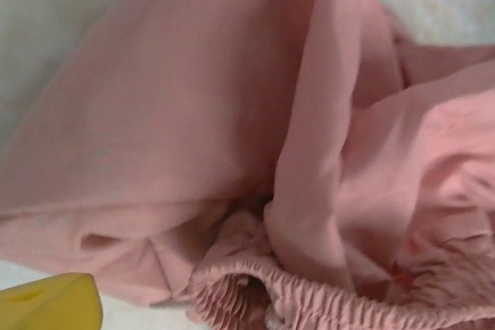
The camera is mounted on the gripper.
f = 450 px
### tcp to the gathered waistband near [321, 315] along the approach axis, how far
0.041 meters.

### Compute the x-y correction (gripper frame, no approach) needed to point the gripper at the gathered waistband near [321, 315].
Right: 0.006 meters; down: 0.051 meters.

